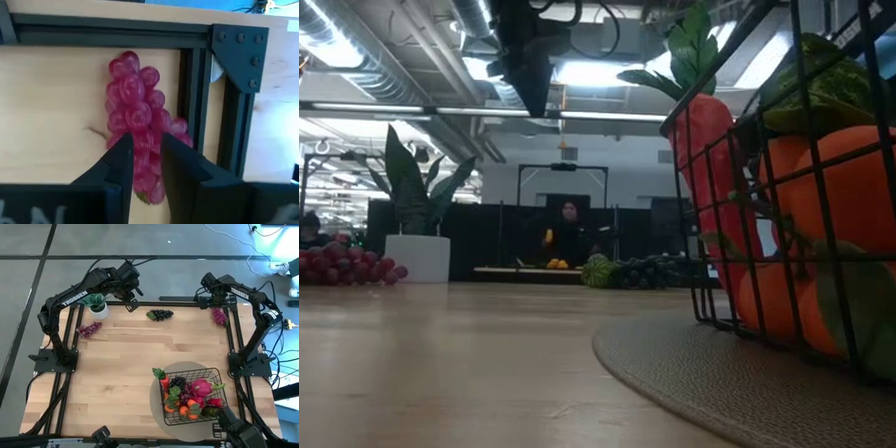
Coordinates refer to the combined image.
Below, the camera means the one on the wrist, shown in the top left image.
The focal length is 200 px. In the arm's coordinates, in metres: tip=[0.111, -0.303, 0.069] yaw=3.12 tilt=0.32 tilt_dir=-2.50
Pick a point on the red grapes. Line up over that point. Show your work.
Red grapes: pixel (139, 118)
Spot straight below the gripper: (124, 129)
Gap right in the image ≈ 0.009 m
Gap up in the image ≈ 0.009 m
Image right, in the arm's axes = (cos(yaw), sin(yaw)) = (cos(3.12), sin(3.12)) = (-1.000, 0.022)
Image up, in the arm's axes = (-sin(yaw), cos(yaw)) = (-0.022, -1.000)
Move = gap right * image right + gap up * image up = 0.009 * (-1.000, 0.022) + 0.009 * (-0.022, -1.000) = (-0.009, -0.009) m
New position = tip + move = (0.111, -0.303) + (-0.009, -0.009) = (0.102, -0.312) m
Distance to move = sqrt((-0.009)^2 + (-0.009)^2) = 0.013 m
Lined up already (within 0.02 m)? 0.013 < 0.02, so yes
